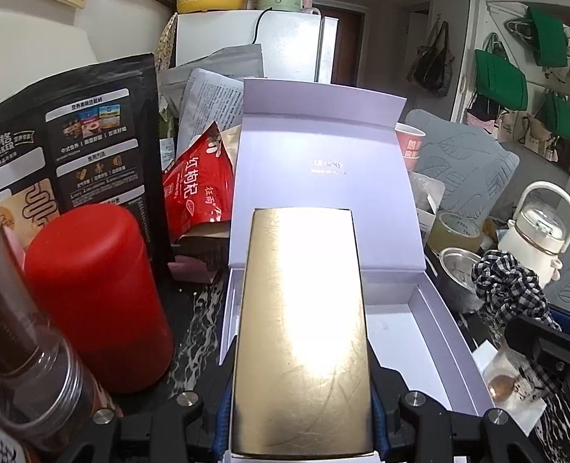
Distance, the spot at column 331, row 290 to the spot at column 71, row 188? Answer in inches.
9.8in.
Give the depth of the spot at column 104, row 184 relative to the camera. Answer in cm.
23.7cm.
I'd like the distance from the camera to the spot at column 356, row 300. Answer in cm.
9.7cm.
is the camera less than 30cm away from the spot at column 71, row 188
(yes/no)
Yes.
